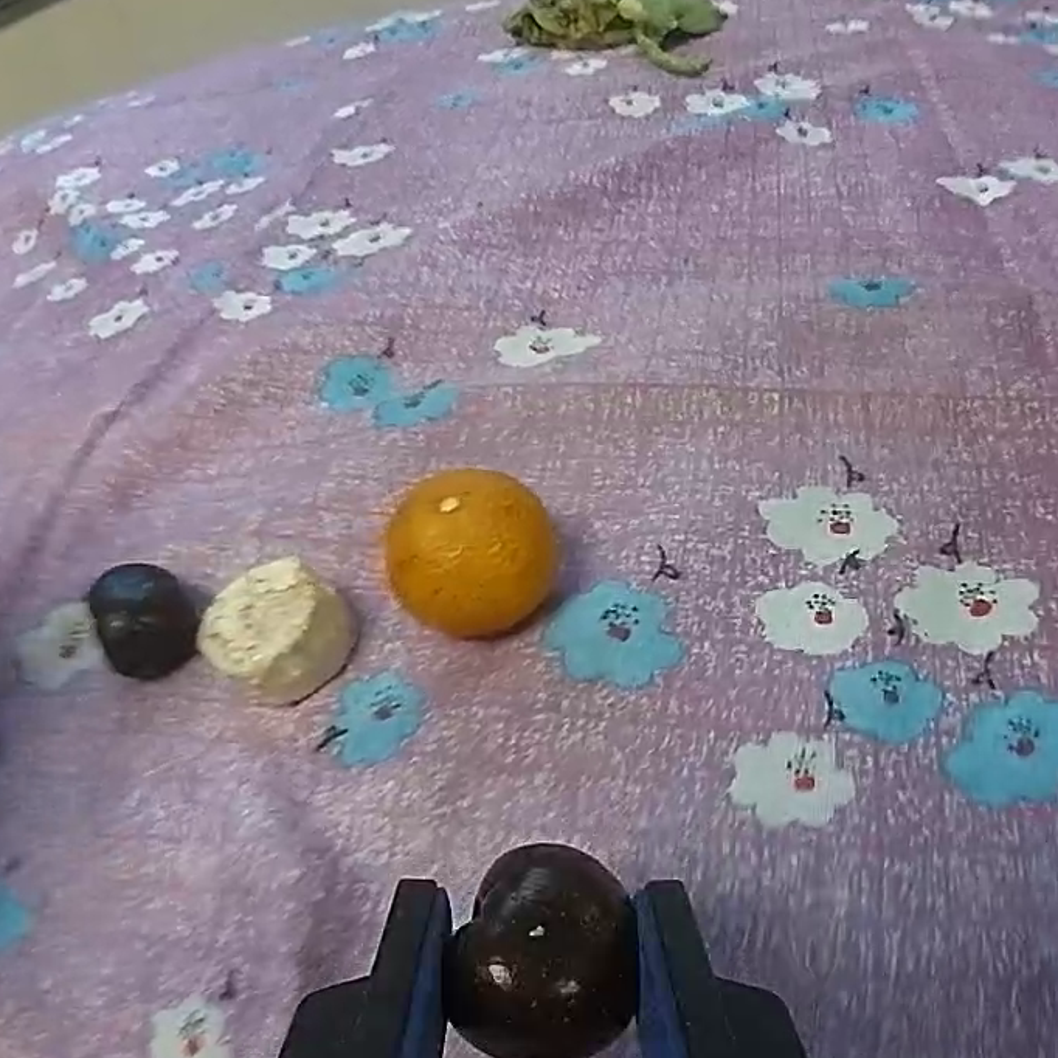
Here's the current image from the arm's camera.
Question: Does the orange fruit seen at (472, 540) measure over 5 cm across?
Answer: no

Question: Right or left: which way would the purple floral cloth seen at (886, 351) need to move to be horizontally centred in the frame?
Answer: left

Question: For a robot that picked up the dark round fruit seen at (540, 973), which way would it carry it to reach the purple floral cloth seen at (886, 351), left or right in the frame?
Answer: right

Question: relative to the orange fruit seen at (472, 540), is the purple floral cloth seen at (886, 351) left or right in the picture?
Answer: right

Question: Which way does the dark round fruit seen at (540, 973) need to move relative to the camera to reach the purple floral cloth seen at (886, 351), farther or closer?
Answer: farther

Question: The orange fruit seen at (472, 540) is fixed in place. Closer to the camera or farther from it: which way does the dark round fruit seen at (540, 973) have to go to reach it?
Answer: farther

